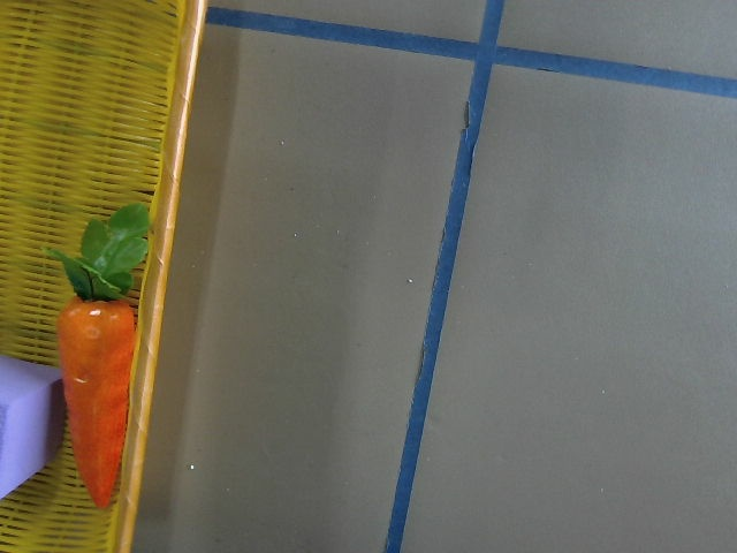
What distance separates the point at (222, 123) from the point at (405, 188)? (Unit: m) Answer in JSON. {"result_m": 0.120}
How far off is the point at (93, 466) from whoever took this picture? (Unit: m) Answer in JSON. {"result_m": 0.331}
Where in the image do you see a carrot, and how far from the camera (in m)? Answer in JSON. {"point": [99, 393], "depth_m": 0.317}
